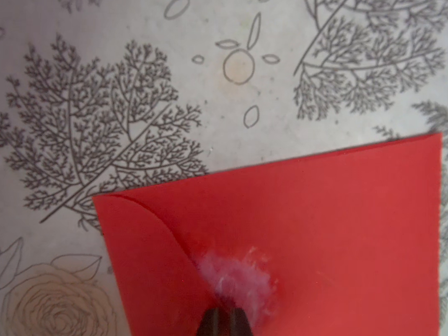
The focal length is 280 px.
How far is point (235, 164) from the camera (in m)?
0.084
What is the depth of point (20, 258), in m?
0.086
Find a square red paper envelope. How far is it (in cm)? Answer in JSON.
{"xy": [312, 236], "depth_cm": 9.0}
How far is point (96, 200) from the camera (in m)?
0.083
